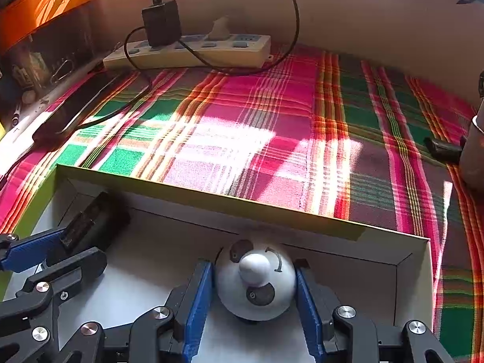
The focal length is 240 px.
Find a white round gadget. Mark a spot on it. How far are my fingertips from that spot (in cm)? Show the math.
Where the fingertips would meet: at (252, 272), depth ≈ 12.9 cm
White round gadget: at (255, 278), depth ≈ 10.2 cm
Forward = object depth - fingertip depth = 10.2 - 12.9 = -2.7 cm
Right of the fingertips ≈ 0.1 cm
Down from the fingertips ≈ -0.5 cm
Straight-line distance = √(forward² + right² + down²) = √((-2.7)² + 0.1² + (-0.5)²) = 2.7 cm
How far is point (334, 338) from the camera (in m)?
0.070
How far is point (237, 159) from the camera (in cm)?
17.6
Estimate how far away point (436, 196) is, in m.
0.158
